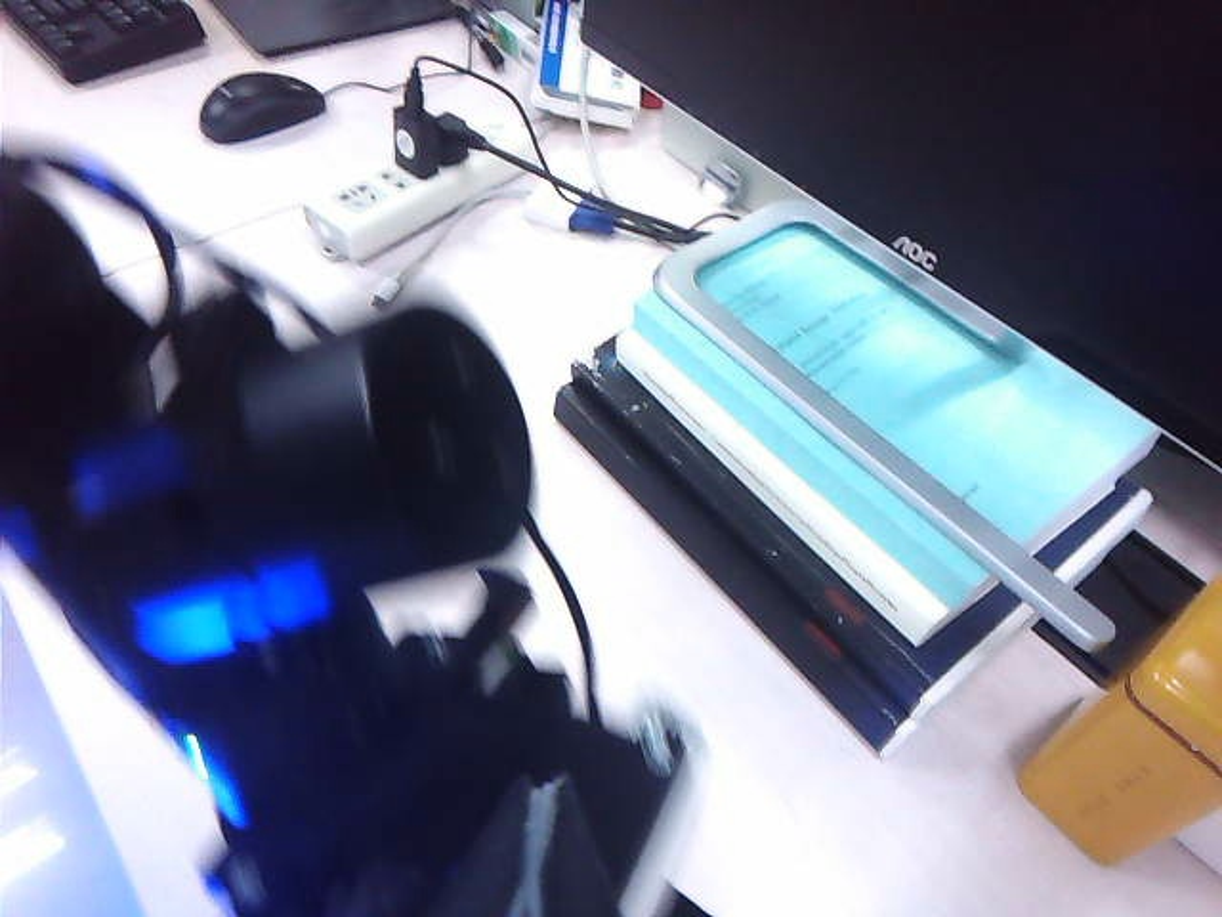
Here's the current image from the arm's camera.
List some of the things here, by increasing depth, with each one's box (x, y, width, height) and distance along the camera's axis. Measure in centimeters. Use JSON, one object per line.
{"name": "black computer monitor", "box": [582, 0, 640, 464], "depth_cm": 35.1}
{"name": "yellow container", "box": [1020, 579, 202, 285], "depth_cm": 37.3}
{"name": "black book", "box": [556, 344, 592, 407], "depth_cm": 44.6}
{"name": "light blue book", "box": [619, 225, 538, 419], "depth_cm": 47.0}
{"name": "white power strip", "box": [304, 126, 229, 136], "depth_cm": 65.3}
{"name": "black power plug", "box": [393, 67, 77, 113], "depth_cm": 66.9}
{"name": "black computer mouse", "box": [199, 73, 128, 70], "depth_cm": 75.2}

